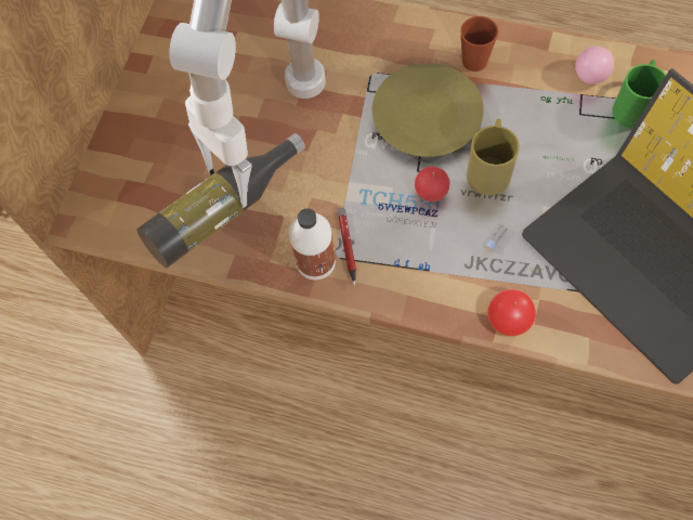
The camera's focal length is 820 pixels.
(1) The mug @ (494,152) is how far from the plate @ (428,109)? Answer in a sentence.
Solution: In the real scene, the plate @ (428,109) and the mug @ (494,152) are separated by 16 centimetres, point to point.
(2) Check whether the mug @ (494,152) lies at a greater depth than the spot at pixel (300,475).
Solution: No
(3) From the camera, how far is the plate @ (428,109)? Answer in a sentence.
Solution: The distance from the camera to the plate @ (428,109) comes out to 156 centimetres.
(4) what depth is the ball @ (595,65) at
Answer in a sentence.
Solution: As far as I can tell, the ball @ (595,65) is 151 centimetres from the camera.
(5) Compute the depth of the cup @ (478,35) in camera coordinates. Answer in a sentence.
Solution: Measured from the camera, the cup @ (478,35) is 157 centimetres away.
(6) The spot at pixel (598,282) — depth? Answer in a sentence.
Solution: Looking through the camera, the spot at pixel (598,282) is about 139 centimetres away.
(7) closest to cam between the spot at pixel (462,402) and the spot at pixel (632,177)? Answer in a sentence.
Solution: Comparing how far the spot at pixel (462,402) and the spot at pixel (632,177) are from the camera, the nearer is the spot at pixel (632,177).
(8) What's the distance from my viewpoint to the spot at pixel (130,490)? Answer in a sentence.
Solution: The z-distance from the camera to the spot at pixel (130,490) is 198 centimetres.
